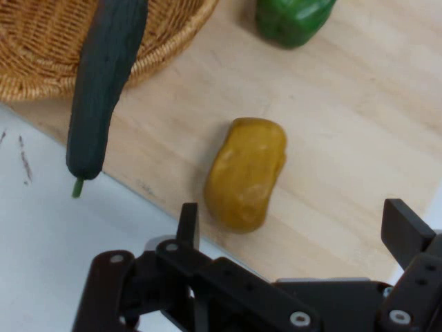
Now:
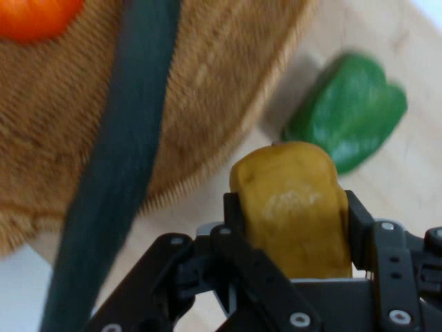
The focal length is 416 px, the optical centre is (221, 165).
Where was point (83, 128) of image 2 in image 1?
hidden
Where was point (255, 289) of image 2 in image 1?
on the gripper
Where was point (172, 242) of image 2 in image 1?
on the gripper
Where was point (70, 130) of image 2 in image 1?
[82, 45]
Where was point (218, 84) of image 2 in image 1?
out of view
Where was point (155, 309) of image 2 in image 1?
on the gripper
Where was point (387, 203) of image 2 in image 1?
[361, 67]
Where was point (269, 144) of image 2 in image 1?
[249, 35]
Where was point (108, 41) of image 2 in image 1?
out of view
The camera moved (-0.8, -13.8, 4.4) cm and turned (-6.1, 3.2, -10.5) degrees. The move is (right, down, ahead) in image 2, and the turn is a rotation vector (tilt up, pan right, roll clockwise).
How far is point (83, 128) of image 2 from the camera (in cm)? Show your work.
In image 1: hidden, so can't triangulate
Depth by eye: about 30.1 cm
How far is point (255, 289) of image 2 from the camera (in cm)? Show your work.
In image 1: it moves with the camera, so can't triangulate
Depth by eye: about 10.4 cm
